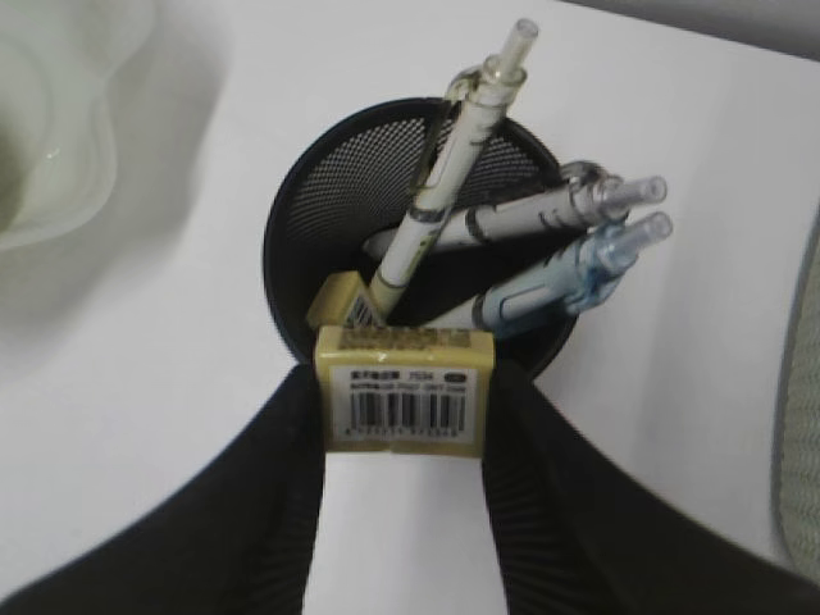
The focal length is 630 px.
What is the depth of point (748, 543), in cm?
22.5
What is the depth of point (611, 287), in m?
0.13
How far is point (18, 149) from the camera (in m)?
0.28
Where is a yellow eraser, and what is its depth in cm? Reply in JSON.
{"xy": [402, 390], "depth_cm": 10.9}
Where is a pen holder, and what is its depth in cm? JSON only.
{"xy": [349, 188], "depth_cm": 19.6}
